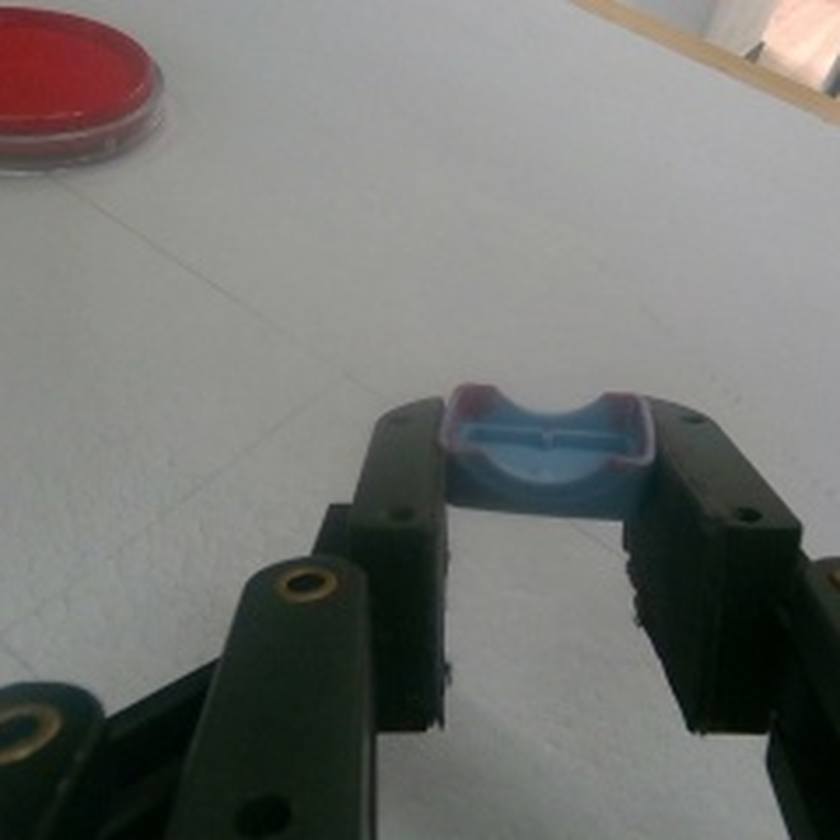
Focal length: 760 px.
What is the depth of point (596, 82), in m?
0.341
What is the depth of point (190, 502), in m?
0.157
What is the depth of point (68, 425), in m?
0.164
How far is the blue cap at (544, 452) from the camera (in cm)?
8.0
